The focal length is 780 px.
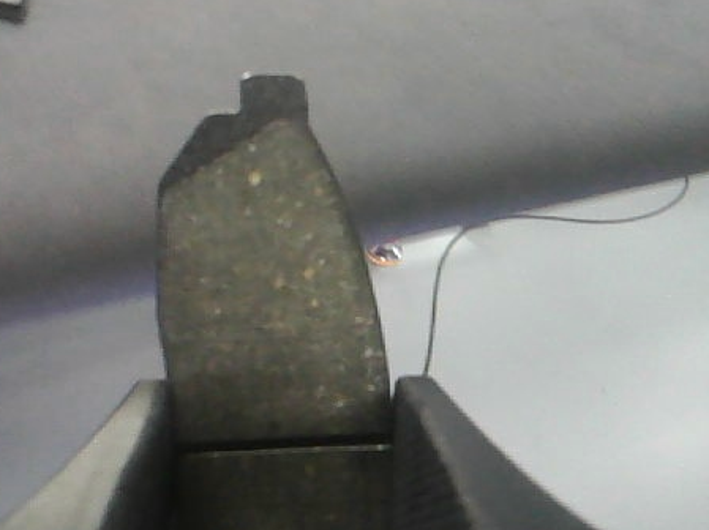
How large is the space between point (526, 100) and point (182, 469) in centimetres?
61.8

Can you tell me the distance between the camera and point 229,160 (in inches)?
5.06

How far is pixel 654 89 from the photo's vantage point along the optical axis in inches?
29.26

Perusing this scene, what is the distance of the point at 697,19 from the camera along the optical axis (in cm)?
87.8

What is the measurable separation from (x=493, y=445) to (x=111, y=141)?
46.8cm

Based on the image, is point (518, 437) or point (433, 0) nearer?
point (433, 0)

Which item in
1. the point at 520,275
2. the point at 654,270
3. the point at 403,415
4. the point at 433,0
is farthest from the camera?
the point at 654,270

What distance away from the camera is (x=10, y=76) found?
21.30 inches

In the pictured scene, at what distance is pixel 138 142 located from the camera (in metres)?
0.52

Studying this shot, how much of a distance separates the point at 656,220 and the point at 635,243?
0.15m

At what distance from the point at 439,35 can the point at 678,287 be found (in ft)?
4.83

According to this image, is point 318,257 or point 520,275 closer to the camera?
point 318,257

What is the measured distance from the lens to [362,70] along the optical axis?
2.150 feet

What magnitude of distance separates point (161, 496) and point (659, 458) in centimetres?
163.1

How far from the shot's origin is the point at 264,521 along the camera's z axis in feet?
0.38

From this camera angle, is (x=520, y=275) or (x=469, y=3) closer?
(x=469, y=3)

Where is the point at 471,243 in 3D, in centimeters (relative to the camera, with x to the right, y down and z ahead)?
(28.3, -5.3, 193.9)

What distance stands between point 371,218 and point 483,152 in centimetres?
11.7

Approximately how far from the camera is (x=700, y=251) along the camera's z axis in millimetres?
2134

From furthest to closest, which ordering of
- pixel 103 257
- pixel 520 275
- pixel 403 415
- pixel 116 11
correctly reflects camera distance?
pixel 520 275, pixel 116 11, pixel 103 257, pixel 403 415

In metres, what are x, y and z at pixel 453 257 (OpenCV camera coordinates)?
(0.235, -0.018, 1.884)

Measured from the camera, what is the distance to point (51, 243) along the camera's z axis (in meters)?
0.46

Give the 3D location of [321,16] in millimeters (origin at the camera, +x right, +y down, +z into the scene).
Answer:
(-31, -229, 709)
